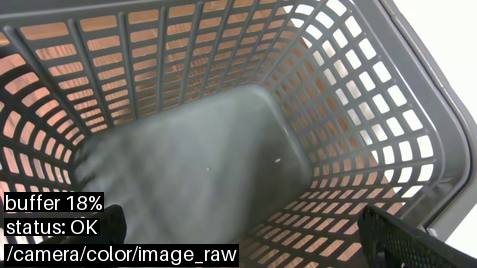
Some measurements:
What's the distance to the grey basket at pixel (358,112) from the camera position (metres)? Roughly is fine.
0.35 m.
